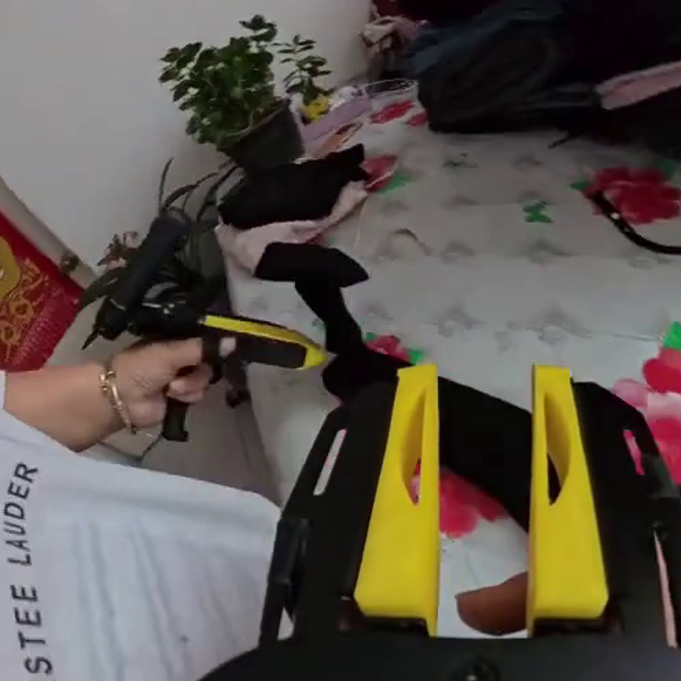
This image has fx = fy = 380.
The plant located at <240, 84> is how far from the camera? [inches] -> roughly 36.4 in
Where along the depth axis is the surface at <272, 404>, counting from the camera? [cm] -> roughly 52.1 cm
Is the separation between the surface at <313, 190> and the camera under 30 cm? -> nope
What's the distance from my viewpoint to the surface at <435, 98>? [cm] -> roughly 69.0 cm
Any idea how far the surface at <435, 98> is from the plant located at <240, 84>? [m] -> roughly 0.553 m
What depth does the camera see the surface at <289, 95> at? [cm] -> roughly 98.3 cm
